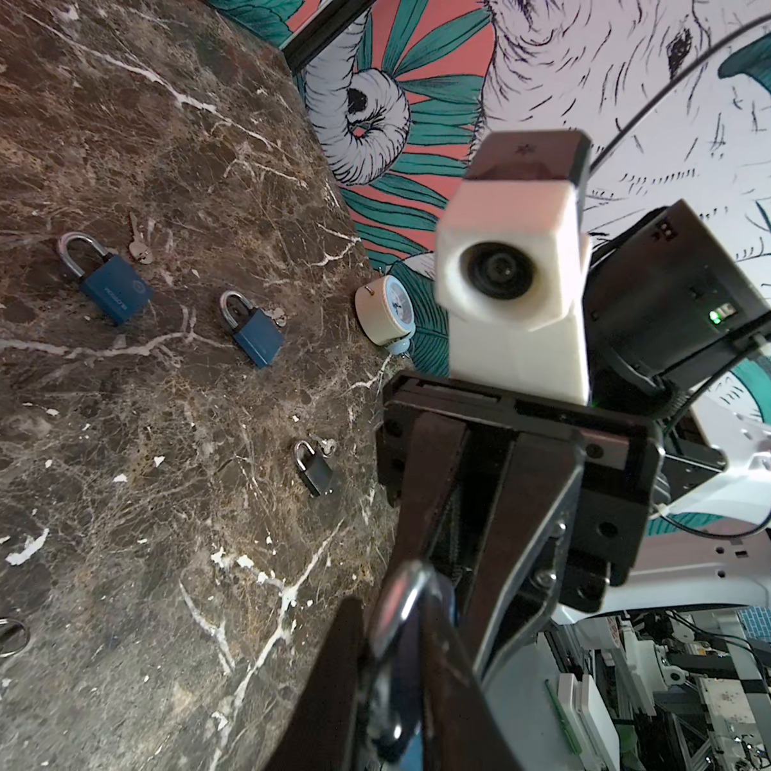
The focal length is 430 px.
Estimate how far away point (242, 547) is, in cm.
33.9
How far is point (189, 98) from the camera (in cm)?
45.7
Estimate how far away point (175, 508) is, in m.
0.305
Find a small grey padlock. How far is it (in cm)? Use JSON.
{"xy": [316, 472], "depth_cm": 42.2}
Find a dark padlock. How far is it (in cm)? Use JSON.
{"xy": [119, 290], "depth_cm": 30.5}
